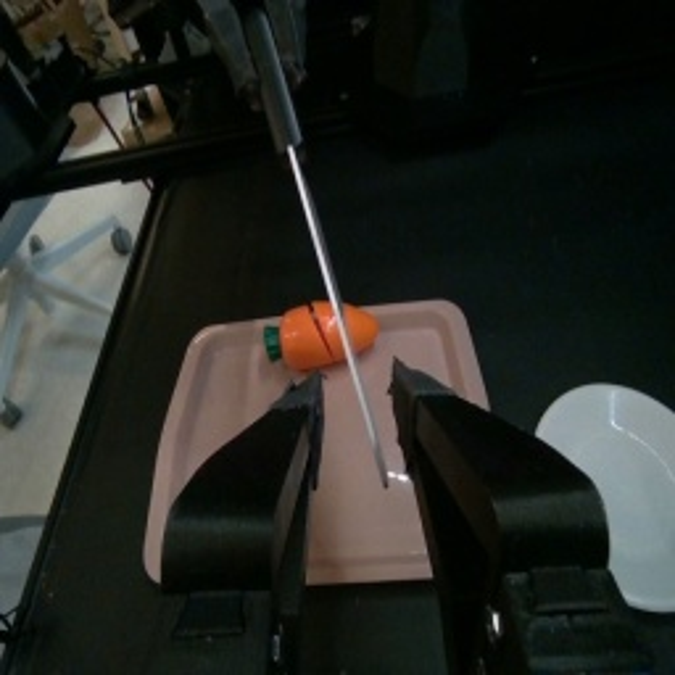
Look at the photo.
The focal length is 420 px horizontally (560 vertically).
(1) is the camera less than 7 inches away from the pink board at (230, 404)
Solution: No
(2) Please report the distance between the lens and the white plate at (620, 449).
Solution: 25.7 centimetres
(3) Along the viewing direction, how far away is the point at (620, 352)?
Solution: 29.9 centimetres
